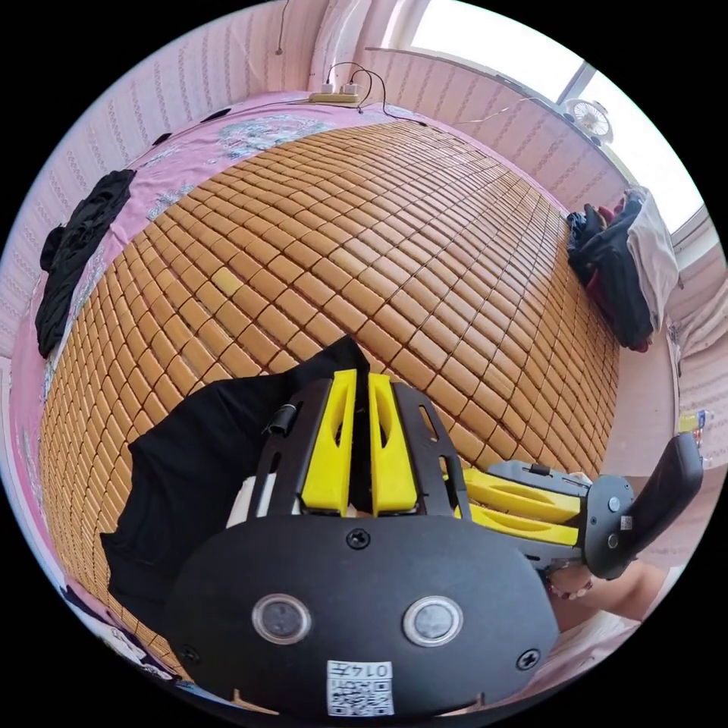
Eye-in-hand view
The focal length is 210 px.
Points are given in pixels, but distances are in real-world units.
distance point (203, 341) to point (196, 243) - 140 mm
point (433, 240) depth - 228 mm
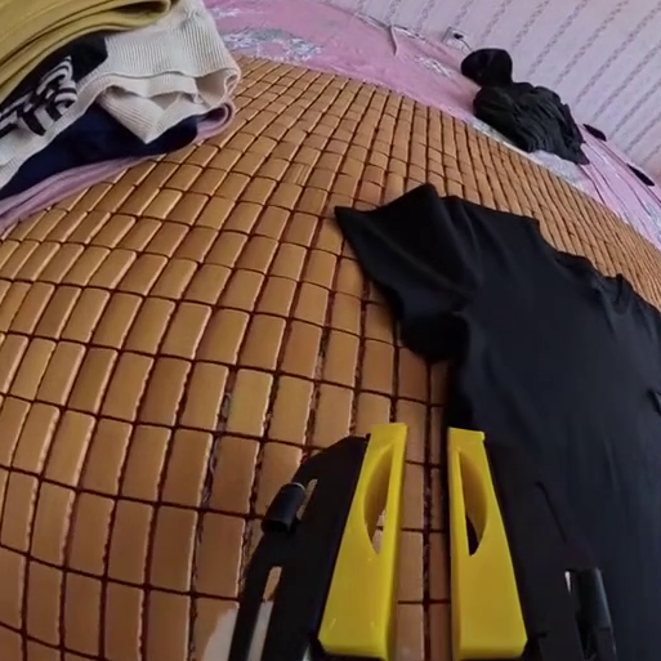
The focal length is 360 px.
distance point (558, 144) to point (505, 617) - 914 mm
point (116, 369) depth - 194 mm
